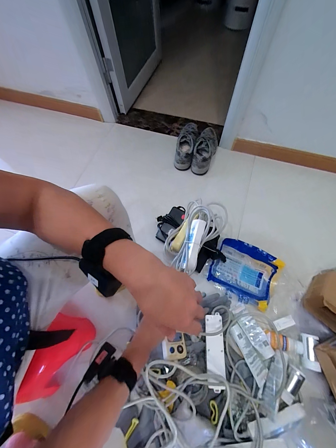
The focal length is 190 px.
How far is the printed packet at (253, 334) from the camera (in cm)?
62.0
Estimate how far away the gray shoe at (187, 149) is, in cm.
96.9
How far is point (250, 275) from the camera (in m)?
0.66
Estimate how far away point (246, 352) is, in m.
0.59
